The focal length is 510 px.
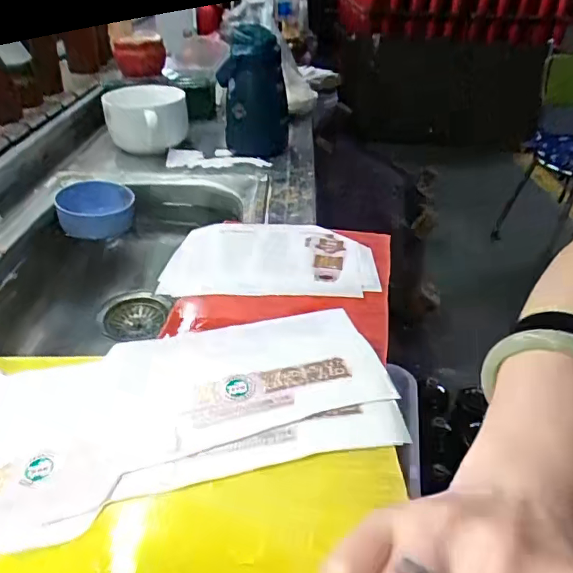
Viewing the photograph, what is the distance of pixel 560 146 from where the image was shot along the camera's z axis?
84.52 inches

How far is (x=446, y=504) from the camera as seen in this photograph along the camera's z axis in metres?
0.173

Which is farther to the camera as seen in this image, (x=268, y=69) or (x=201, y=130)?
(x=201, y=130)

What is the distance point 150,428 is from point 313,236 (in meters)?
0.326

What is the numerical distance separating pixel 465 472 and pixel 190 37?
139.3cm

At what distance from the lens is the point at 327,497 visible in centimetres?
34.4

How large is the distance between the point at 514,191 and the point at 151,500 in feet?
8.969

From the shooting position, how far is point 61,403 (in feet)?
1.320

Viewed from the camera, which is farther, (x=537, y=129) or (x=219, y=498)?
(x=537, y=129)

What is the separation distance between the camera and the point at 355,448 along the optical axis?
14.77 inches

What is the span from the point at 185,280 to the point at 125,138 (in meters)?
0.463

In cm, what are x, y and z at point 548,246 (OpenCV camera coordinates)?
(116.2, -17.7, 226.5)

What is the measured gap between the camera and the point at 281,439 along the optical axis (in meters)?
0.381

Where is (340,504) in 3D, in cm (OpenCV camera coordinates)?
(3.6, 14.5, 33.9)

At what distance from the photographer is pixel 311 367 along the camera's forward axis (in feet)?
1.435

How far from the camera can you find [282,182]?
81.5cm

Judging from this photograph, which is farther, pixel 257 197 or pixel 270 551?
pixel 257 197

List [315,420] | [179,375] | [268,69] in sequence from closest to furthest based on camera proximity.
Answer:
1. [315,420]
2. [179,375]
3. [268,69]

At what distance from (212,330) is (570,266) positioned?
30.2 centimetres

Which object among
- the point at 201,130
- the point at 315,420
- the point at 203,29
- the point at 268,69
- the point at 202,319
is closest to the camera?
the point at 315,420

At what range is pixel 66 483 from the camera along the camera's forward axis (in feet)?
1.150

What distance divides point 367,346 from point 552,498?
0.877ft

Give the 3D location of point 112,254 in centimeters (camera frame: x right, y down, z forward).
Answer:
(-26.2, -4.8, 77.0)
